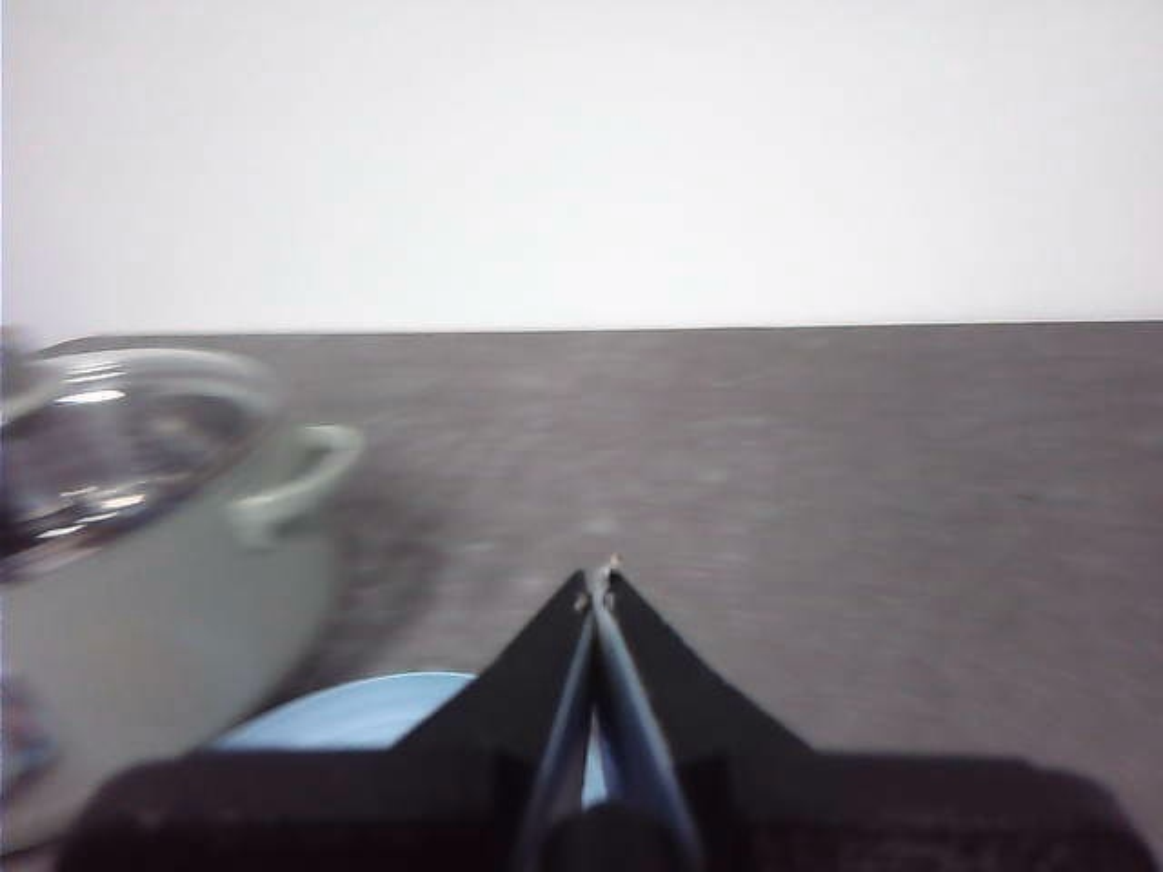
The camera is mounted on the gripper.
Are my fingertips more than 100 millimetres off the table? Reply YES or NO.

YES

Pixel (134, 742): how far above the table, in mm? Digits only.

52

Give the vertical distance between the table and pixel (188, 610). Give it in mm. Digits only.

92

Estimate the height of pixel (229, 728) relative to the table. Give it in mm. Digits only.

30

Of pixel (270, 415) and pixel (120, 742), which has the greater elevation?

pixel (270, 415)

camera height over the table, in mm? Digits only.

290

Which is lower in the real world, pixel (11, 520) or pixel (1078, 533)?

pixel (1078, 533)

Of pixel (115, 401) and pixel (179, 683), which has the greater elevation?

pixel (115, 401)

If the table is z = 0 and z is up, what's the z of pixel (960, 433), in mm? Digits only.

0

